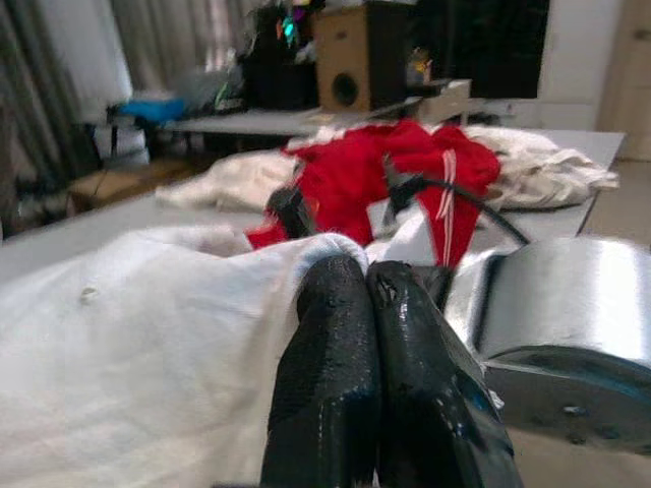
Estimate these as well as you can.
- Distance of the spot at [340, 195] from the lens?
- 54.0 cm.
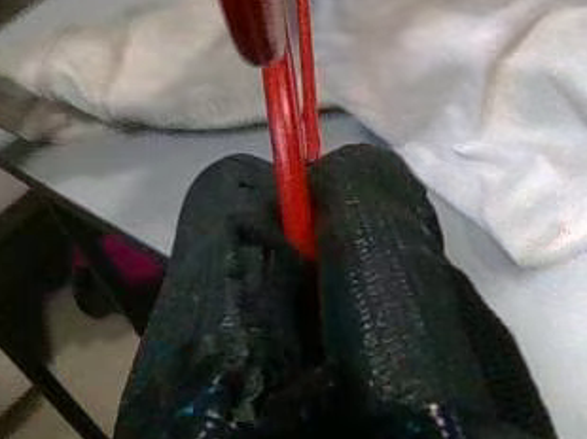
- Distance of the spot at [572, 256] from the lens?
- 29.9 cm.
